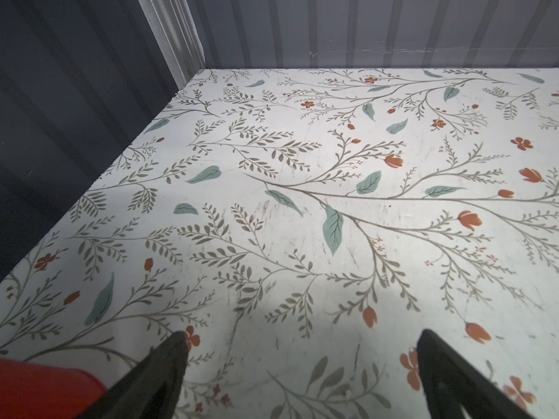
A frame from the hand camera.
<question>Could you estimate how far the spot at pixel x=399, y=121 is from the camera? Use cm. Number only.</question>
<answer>23.4</answer>
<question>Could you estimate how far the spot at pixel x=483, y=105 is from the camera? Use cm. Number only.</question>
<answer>23.1</answer>
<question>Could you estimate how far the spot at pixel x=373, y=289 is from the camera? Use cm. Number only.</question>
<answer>14.1</answer>
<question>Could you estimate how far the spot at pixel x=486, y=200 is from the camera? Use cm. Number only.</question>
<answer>16.4</answer>
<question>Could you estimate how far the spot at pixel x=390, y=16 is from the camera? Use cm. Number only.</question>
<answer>30.5</answer>
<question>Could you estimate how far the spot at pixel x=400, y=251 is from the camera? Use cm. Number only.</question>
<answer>15.3</answer>
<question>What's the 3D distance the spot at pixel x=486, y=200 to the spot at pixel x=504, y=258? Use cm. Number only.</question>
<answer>4.6</answer>
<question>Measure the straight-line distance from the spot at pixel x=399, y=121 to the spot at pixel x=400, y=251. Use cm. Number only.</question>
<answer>14.6</answer>
